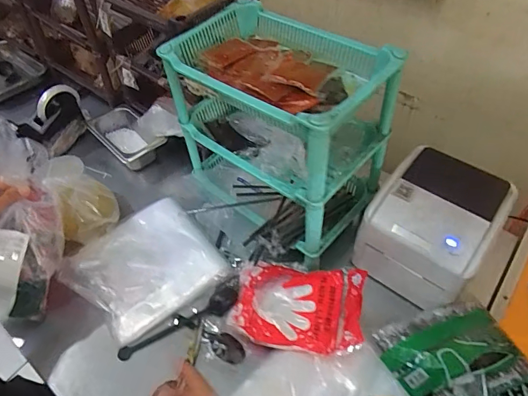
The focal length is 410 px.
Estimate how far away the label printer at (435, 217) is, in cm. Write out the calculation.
Edge pixels: (468, 163), (394, 292)
True size ~ 24.0 cm
Size in pixels = sqrt((468 - 394)**2 + (292 - 163)**2) = 149 px
Depth = focal length * true size / size in pixels = 410 * 24.0 / 149 = 66.0 cm
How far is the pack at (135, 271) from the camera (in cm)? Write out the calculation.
Edge pixels: (91, 303), (200, 229)
True size ~ 22.7 cm
Size in pixels = sqrt((200 - 91)**2 + (303 - 229)**2) = 132 px
Depth = focal length * true size / size in pixels = 410 * 22.7 / 132 = 70.5 cm
